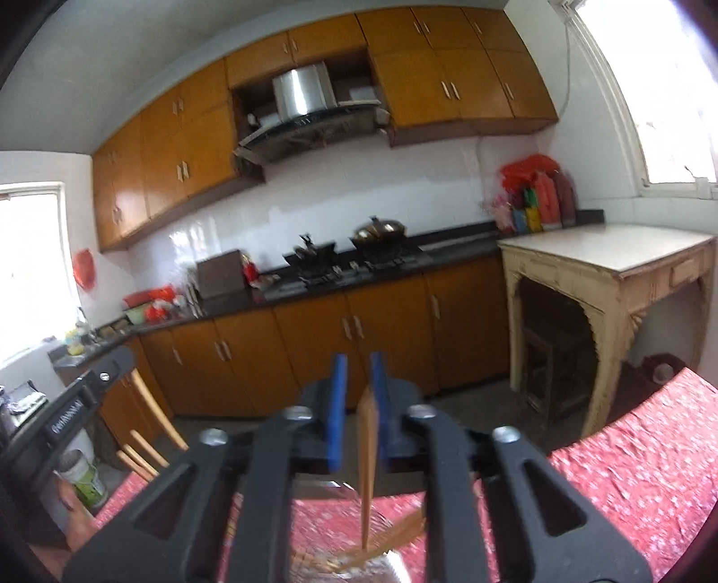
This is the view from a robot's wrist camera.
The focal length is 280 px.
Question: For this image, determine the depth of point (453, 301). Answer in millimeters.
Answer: 1214 mm

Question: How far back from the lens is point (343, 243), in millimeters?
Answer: 1728 mm

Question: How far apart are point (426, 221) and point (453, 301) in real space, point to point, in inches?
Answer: 26.0 in

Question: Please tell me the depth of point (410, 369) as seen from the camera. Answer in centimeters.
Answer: 131.5 cm

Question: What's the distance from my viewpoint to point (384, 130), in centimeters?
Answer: 152.1 cm

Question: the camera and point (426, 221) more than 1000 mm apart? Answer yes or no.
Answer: yes

